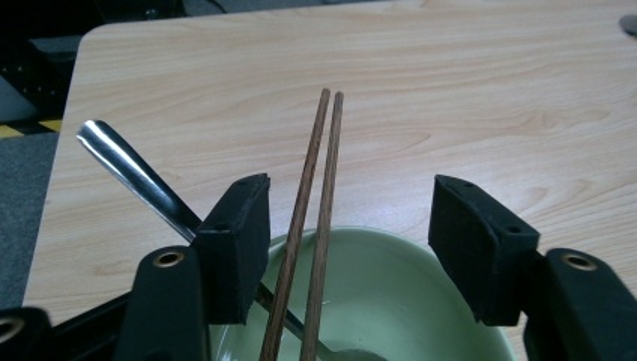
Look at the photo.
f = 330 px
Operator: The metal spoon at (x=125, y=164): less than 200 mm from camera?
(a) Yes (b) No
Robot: a
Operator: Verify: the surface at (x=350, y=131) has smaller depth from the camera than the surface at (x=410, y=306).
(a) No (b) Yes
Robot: a
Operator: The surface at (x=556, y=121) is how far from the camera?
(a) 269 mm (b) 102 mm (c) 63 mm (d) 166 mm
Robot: a
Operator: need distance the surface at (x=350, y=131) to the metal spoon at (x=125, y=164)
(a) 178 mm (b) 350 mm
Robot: a
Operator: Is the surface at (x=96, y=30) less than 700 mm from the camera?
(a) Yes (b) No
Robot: a
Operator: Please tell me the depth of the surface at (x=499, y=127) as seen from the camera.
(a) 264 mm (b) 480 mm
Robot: a
